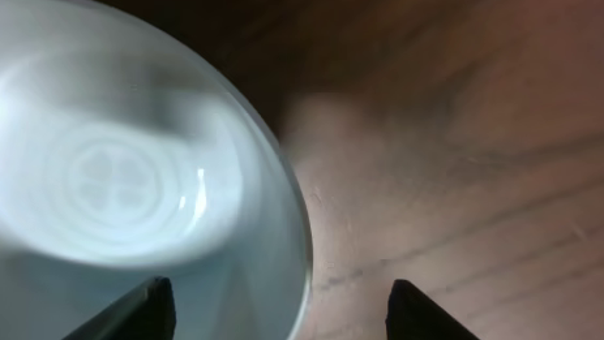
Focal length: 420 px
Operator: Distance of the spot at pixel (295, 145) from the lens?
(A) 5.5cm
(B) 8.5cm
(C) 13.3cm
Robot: (C)
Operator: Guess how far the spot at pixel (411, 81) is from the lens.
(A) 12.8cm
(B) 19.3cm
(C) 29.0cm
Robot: (A)
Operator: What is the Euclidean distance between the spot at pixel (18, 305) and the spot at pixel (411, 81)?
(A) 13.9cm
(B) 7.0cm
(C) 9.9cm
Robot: (A)
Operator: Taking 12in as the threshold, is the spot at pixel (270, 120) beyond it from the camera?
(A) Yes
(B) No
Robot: (B)
